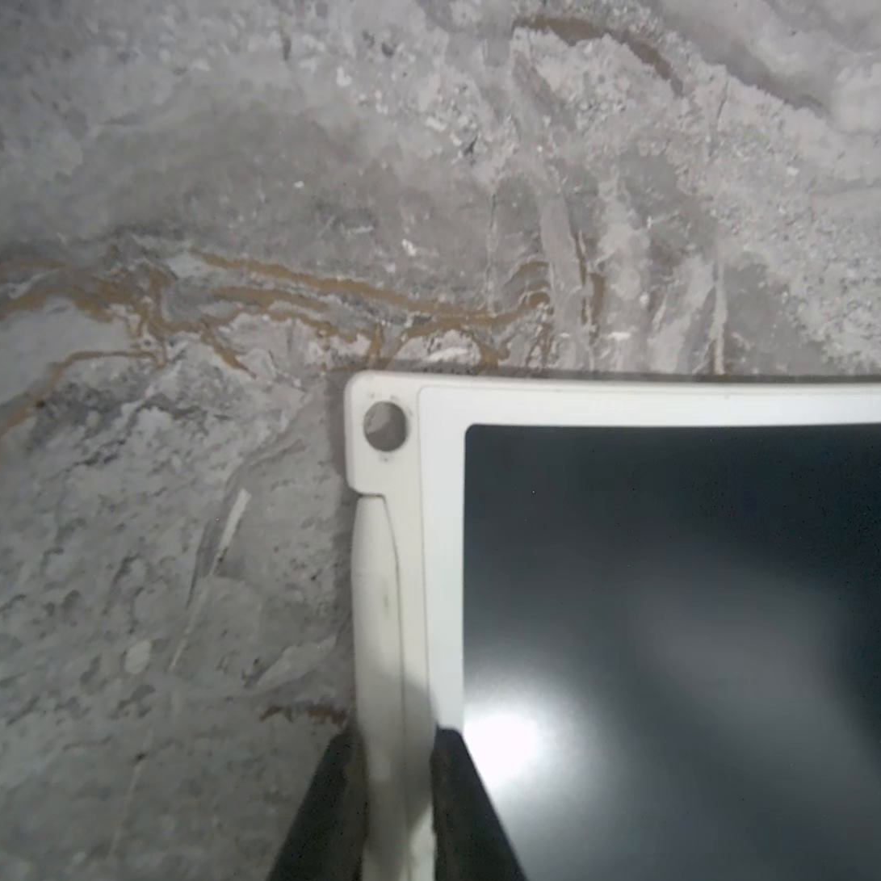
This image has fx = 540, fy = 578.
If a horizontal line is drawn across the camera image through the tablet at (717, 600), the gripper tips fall below it.
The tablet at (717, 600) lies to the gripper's right.
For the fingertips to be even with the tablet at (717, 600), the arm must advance 21 millimeters.
